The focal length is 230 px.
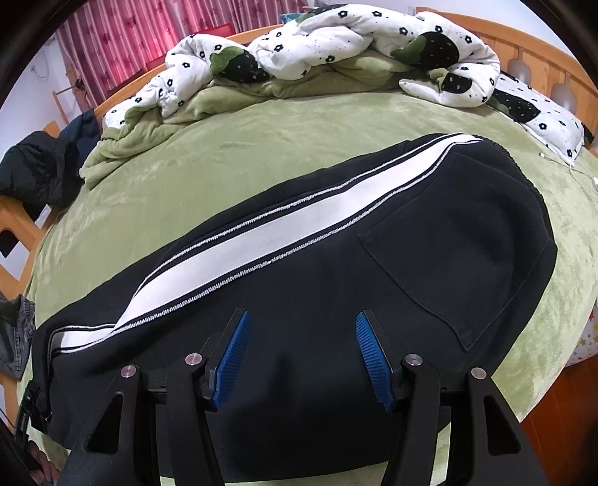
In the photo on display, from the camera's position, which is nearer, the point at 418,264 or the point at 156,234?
the point at 418,264

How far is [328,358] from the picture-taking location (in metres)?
0.153

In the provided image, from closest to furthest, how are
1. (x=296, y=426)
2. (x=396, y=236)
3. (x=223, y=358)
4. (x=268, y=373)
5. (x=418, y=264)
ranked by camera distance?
(x=223, y=358) → (x=296, y=426) → (x=268, y=373) → (x=418, y=264) → (x=396, y=236)

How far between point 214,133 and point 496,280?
602 mm

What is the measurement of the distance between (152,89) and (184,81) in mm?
117

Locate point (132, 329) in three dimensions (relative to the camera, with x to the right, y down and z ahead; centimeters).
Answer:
(-16.5, 8.2, 17.4)

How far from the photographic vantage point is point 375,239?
0.675 ft

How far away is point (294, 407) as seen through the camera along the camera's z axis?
0.135 metres

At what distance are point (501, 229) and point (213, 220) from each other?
27.2 cm

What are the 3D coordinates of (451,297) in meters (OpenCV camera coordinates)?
(0.120, 0.041, 0.151)

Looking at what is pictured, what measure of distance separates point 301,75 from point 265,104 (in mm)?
133

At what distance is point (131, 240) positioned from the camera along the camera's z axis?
1.023ft

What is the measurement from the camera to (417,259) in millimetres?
184

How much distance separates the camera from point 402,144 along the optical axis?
261mm

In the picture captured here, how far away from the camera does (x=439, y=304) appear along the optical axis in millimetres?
151

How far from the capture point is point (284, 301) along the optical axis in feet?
0.624

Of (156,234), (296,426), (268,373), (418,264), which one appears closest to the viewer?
(296,426)

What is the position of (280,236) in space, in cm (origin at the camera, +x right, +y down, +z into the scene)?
(-1.7, -0.6, 21.4)

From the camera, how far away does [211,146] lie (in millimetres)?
449

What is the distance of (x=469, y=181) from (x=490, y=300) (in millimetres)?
127

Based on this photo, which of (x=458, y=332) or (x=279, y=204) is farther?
(x=279, y=204)

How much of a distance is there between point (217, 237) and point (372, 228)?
144 millimetres
